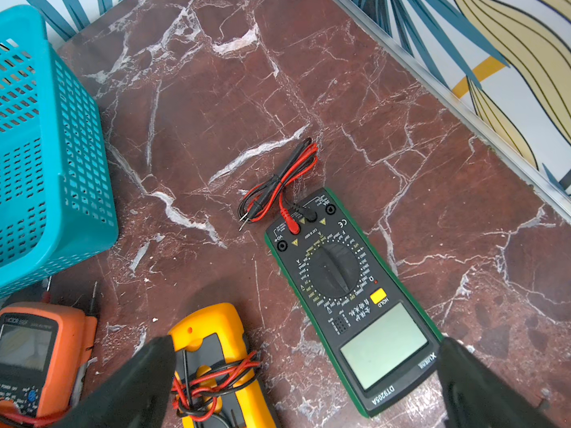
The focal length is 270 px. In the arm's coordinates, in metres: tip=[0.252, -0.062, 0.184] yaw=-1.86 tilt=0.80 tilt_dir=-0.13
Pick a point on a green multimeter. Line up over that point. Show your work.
Green multimeter: pixel (381, 337)
Going straight down, the gripper lands at: (329, 316)
Gap right in the picture ≈ 0.042 m
Gap up in the picture ≈ -0.015 m
Picture right, in the arm's axes = (cos(yaw), sin(yaw)) = (cos(-1.86), sin(-1.86)) = (-0.285, -0.958)
Picture up, in the arm's axes = (-sin(yaw), cos(yaw)) = (0.958, -0.285)
Move = gap right × picture right + gap up × picture up = 0.042 × (-0.285, -0.958) + (-0.015) × (0.958, -0.285) = (-0.026, -0.036) m
New position = tip + move = (0.252, -0.062) + (-0.026, -0.036) = (0.226, -0.098) m
Distance to move = √((-0.026)² + (-0.036)²) = 0.044 m
Lined up before the move (within 0.02 m)? 0.044 ≥ 0.02, so no
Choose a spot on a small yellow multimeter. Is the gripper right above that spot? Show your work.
Small yellow multimeter: pixel (222, 408)
Going straight down, the gripper lands at: (329, 316)
Gap right in the picture ≈ -0.087 m
Gap up in the picture ≈ -0.066 m
Picture right, in the arm's axes = (cos(yaw), sin(yaw)) = (cos(-1.86), sin(-1.86)) = (-0.285, -0.958)
Picture up, in the arm's axes = (-sin(yaw), cos(yaw)) = (0.958, -0.285)
Move = gap right × picture right + gap up × picture up = -0.087 × (-0.285, -0.958) + (-0.066) × (0.958, -0.285) = (-0.038, 0.102) m
New position = tip + move = (0.252, -0.062) + (-0.038, 0.102) = (0.214, 0.040) m
Distance to move = √((-0.038)² + 0.102²) = 0.109 m
Lined up (within 0.02 m)? 0.109 ≥ 0.02, so no
